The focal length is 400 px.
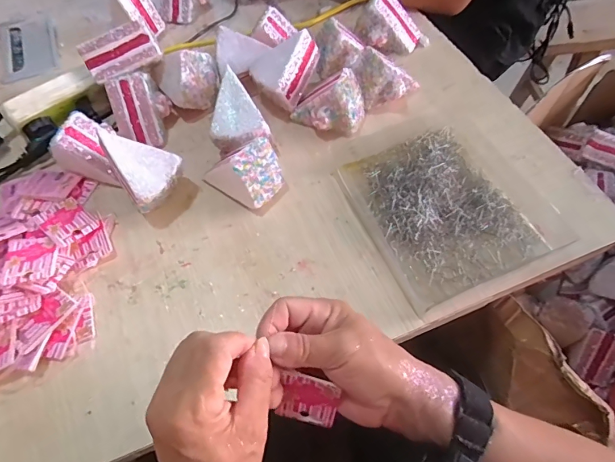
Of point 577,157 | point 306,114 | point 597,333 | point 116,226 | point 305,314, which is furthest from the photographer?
point 577,157

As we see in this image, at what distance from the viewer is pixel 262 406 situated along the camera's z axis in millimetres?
244

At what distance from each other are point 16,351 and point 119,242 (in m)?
0.14

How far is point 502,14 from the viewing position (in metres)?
0.83

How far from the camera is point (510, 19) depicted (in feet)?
2.78

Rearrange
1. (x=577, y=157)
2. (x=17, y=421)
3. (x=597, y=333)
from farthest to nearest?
(x=577, y=157) → (x=597, y=333) → (x=17, y=421)

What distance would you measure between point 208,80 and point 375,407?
0.44 m

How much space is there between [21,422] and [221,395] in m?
0.26

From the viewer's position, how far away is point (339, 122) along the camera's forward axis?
0.50 meters

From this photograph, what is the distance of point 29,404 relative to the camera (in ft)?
1.20

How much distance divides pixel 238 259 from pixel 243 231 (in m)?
0.03

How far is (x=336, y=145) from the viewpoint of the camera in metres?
0.51

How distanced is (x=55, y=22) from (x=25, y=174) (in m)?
0.34

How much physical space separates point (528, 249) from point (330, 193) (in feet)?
0.72

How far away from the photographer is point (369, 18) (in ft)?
1.90

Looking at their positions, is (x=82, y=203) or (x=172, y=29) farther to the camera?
(x=172, y=29)

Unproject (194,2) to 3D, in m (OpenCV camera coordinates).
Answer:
(-0.188, -0.379, 0.667)

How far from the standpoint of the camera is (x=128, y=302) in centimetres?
41.0

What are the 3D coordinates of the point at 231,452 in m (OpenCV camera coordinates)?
(-0.043, 0.124, 0.226)

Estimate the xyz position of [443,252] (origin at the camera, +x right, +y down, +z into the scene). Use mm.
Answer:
(141, 23, 417)

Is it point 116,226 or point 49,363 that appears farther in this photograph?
point 116,226

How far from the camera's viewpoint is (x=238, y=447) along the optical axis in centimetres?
22.8

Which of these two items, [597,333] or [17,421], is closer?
[17,421]
